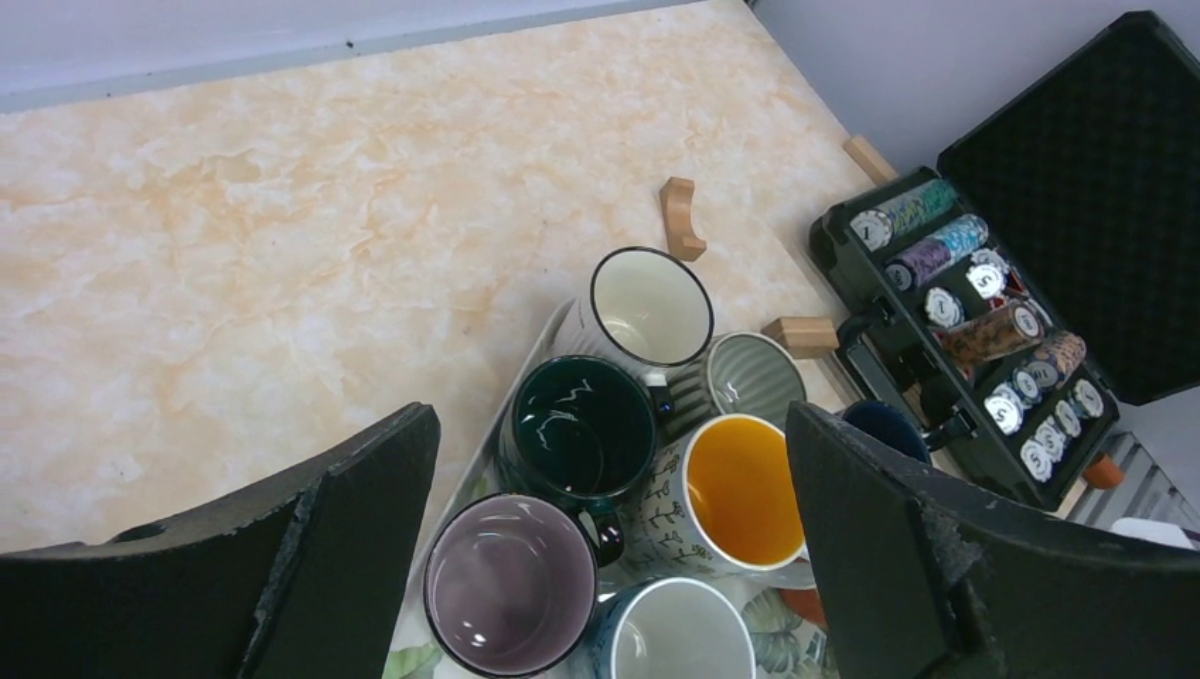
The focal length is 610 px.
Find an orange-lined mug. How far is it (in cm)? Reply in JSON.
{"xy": [739, 505], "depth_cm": 38.5}
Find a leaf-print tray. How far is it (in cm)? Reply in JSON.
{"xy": [777, 644], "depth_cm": 43.7}
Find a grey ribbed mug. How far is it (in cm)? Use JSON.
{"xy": [743, 381], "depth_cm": 47.3}
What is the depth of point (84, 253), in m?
0.378
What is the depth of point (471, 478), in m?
0.400
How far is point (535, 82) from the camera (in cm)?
58.5
